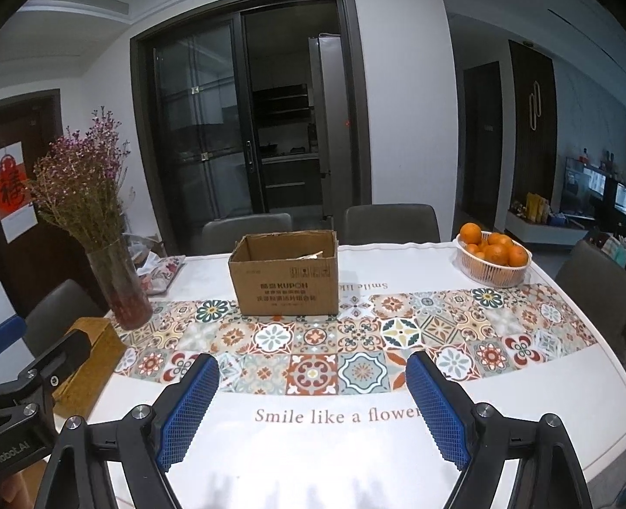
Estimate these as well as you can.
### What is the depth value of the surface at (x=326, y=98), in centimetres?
162.8 centimetres

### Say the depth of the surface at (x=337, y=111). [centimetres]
166.3 centimetres

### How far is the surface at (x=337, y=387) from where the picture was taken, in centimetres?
42.6 centimetres

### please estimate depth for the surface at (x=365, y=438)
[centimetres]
33.1 centimetres

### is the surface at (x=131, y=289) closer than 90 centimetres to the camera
yes

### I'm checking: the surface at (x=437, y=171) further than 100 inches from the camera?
no

